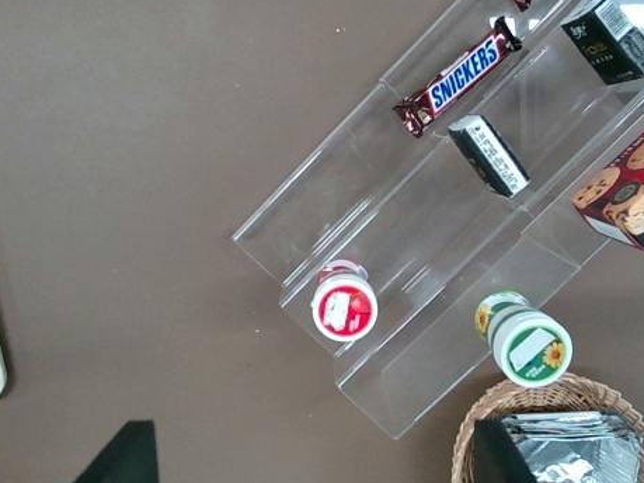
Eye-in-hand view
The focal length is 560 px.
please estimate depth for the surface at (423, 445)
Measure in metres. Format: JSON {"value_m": 0.644}
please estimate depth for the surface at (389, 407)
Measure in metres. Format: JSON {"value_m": 0.534}
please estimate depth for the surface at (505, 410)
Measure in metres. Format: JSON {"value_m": 0.616}
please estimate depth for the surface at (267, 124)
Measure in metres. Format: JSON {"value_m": 0.582}
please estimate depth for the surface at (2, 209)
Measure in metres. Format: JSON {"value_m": 0.606}
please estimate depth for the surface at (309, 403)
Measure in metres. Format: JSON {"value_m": 0.636}
